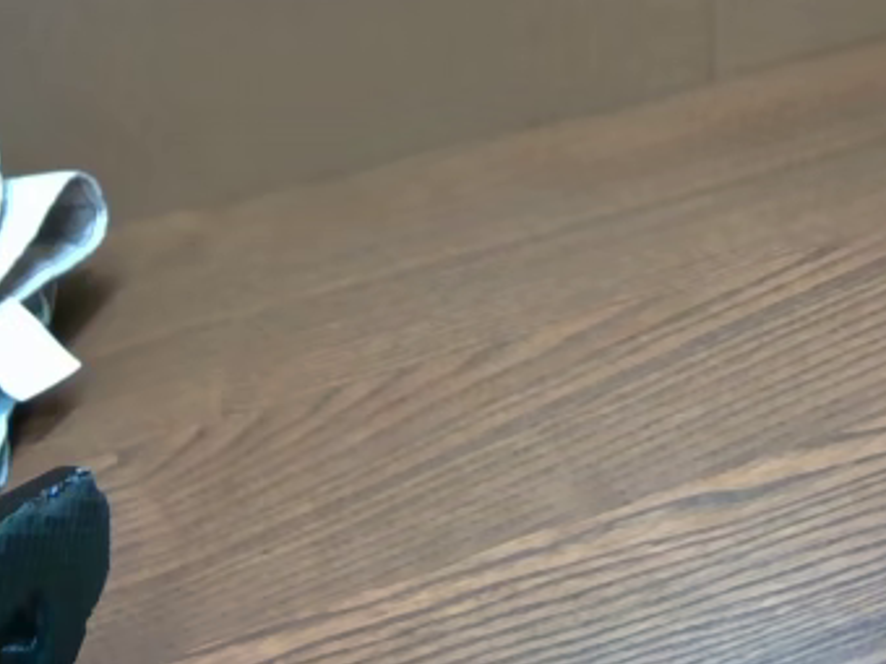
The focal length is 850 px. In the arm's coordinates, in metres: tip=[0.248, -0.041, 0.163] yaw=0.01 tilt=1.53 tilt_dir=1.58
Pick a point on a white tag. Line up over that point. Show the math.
White tag: at (11, 347)
Spot straight below the gripper: below the image
Gap right in the image ~ -0.254 m
Gap up in the image ~ 0.252 m
Image right, in the arm's axes = (cos(yaw), sin(yaw)) = (cos(0.01), sin(0.01)) = (1.000, 0.010)
Image up, in the arm's axes = (-sin(yaw), cos(yaw)) = (-0.010, 1.000)
Move = gap right * image right + gap up * image up = -0.254 * (1.000, 0.010) + 0.252 * (-0.010, 1.000) = (-0.257, 0.249) m
Target = tip + move = (0.248, -0.041) + (-0.257, 0.249) = (-0.009, 0.208) m
Length of the move = sqrt((-0.257)**2 + 0.249**2) = 0.358 m
Already lined up (within 0.02 m)? 0.358 >= 0.02, so no
